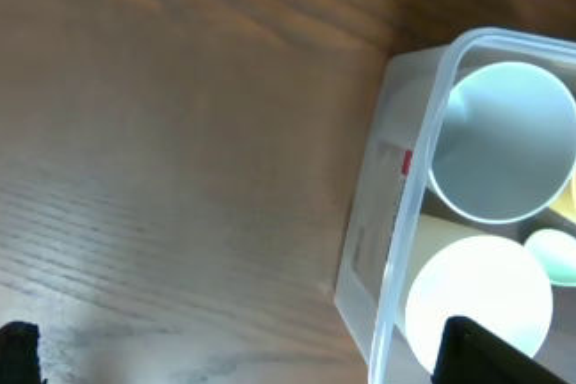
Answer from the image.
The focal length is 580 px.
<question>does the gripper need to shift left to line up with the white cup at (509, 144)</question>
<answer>No.</answer>
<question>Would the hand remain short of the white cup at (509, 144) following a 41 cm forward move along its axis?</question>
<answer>No.</answer>
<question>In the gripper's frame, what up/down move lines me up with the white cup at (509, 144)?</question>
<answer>Down 6.5 cm.</answer>
